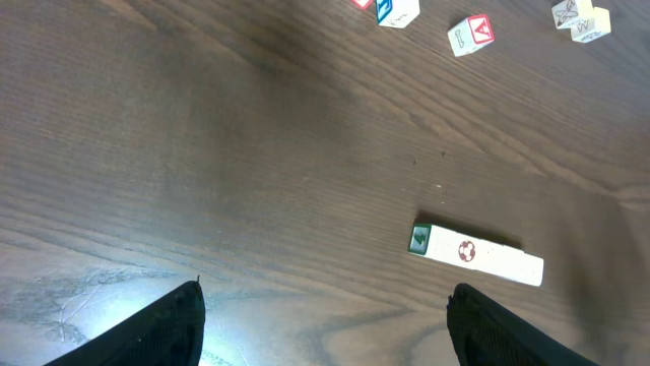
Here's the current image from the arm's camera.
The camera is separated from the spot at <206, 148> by 27 cm.
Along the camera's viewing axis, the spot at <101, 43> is 24 cm out.
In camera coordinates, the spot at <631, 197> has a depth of 46 cm.
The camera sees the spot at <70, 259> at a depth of 23 cm.
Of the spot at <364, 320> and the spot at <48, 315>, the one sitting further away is the spot at <364, 320>.
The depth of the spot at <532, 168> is 40 cm.
